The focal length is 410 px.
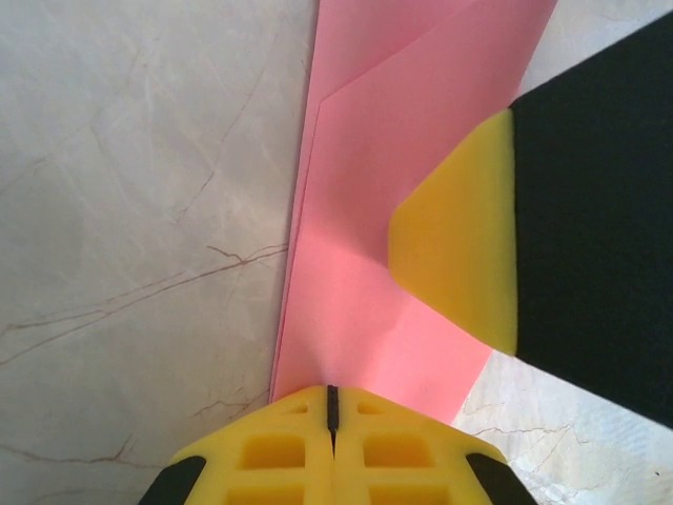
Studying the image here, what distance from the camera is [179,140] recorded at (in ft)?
0.238

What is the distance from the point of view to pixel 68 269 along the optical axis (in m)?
0.063

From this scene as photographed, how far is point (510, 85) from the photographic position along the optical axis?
14.3 centimetres

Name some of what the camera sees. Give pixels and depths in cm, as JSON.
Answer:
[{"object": "paper", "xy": [359, 211], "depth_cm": 9.9}]

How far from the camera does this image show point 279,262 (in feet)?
0.285

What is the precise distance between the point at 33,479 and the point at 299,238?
6.0 cm

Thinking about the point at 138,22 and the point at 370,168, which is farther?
the point at 370,168

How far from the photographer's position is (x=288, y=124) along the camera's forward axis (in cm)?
8.7

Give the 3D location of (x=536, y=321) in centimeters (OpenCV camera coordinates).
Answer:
(2.7, 0.9, 5.4)

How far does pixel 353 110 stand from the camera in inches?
3.80

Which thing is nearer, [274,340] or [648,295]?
[648,295]

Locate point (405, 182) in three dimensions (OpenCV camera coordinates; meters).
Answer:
(0.019, -0.019, 0.107)

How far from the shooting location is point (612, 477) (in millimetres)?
244

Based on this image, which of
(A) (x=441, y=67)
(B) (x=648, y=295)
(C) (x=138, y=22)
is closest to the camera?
(B) (x=648, y=295)

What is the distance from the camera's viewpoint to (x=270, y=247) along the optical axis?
0.085m

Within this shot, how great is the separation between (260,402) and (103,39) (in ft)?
0.234

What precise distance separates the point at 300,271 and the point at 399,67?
0.193 feet

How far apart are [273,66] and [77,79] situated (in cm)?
3.6
